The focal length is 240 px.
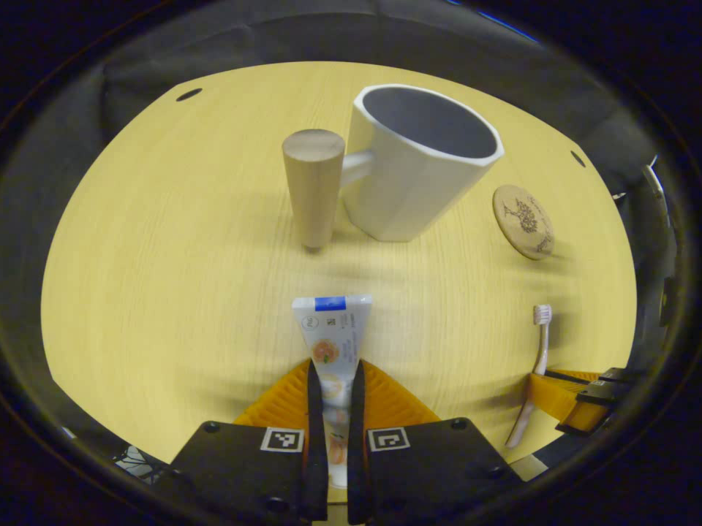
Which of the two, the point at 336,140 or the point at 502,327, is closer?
the point at 336,140

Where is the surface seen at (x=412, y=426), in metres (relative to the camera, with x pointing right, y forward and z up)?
(0.024, 0.065, -0.069)

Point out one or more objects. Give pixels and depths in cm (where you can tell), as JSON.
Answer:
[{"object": "cup", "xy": [414, 172], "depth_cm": 10.2}, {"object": "bench", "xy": [161, 277], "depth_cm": 16.4}, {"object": "toothpaste", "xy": [334, 332]}]

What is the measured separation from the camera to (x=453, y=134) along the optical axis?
0.13 m

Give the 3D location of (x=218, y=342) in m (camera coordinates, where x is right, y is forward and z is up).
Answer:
(-0.104, 0.154, -0.071)

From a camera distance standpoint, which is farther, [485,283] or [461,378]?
[485,283]

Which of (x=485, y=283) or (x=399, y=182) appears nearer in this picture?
(x=399, y=182)

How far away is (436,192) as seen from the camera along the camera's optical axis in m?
0.12

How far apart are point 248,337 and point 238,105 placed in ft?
1.19

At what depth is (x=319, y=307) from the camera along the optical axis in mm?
162

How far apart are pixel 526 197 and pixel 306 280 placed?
285 mm

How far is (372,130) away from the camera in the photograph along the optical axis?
0.310 ft

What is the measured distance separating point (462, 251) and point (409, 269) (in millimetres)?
58

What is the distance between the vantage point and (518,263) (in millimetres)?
199

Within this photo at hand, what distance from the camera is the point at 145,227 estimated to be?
176 millimetres

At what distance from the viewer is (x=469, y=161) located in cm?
8.9

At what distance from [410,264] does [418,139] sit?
11.7cm

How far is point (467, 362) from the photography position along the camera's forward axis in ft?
0.54
